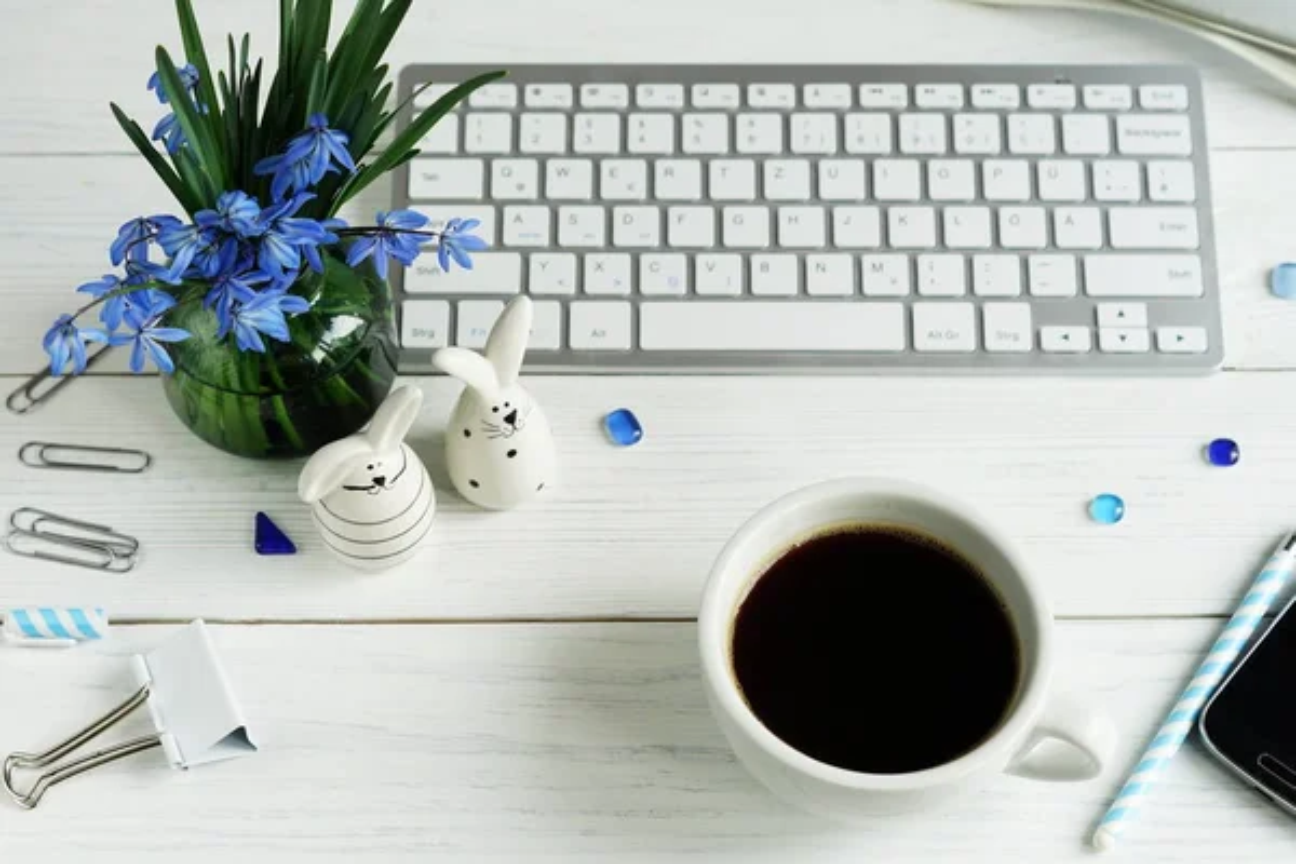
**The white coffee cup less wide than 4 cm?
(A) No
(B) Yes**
A

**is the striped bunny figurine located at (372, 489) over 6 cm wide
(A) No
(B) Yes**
A

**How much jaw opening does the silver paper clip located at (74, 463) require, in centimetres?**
0.8 cm

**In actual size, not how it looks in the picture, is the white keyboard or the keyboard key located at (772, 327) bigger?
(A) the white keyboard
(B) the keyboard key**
A

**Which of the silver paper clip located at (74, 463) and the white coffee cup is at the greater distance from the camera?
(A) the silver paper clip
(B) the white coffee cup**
A

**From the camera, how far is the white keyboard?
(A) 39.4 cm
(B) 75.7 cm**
B

